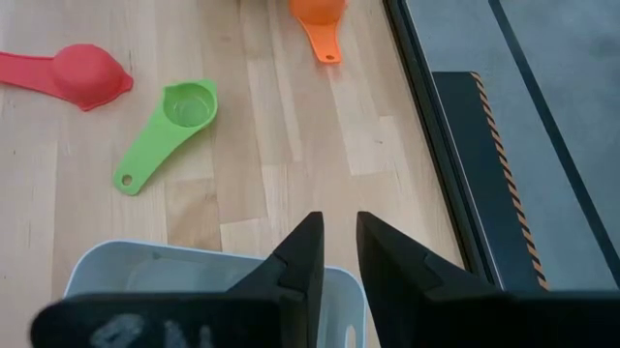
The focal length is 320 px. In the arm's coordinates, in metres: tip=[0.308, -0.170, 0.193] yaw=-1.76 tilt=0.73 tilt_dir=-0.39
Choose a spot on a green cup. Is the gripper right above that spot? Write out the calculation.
Green cup: pixel (184, 114)
Where the gripper would land: (284, 265)
Error right in the picture ≈ -0.107 m
Error up in the picture ≈ 0.143 m
Picture right, in the arm's axes = (cos(yaw), sin(yaw)) = (cos(-1.76), sin(-1.76)) = (-0.188, -0.982)
Picture up, in the arm's axes = (-sin(yaw), cos(yaw)) = (0.982, -0.188)
Move = error right × picture right + error up × picture up = -0.107 × (-0.188, -0.982) + 0.143 × (0.982, -0.188) = (0.161, 0.078) m
Goal = tip + move = (0.308, -0.170) + (0.161, 0.078) = (0.469, -0.092) m
Distance to move = √(0.161² + 0.078²) = 0.179 m
Lined up (within 0.02 m)? 0.179 ≥ 0.02, so no
